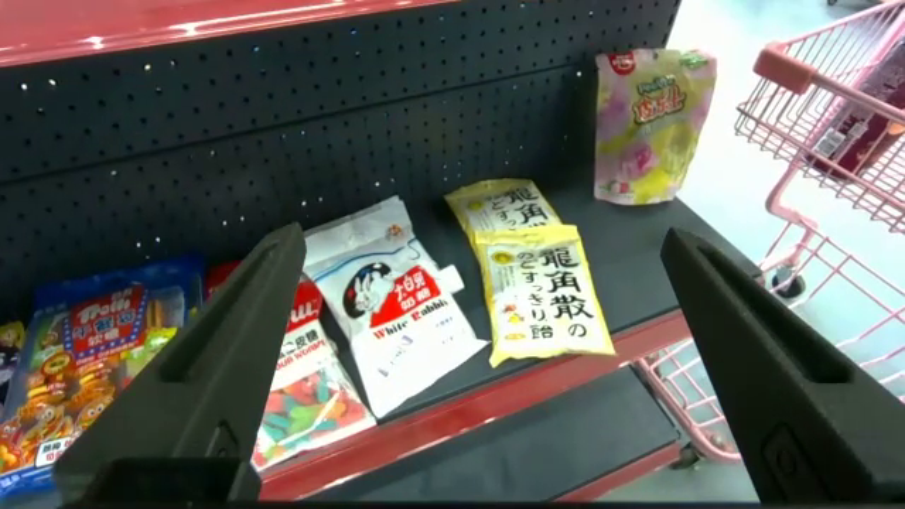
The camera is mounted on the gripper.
Query: If you stood behind the lens, would the cart be on your right compared to the yellow pouch?
Result: Yes
Query: Told to pick the object farther right in the photo, which should the robot choose: the yellow pouch or the cart?
Result: The cart
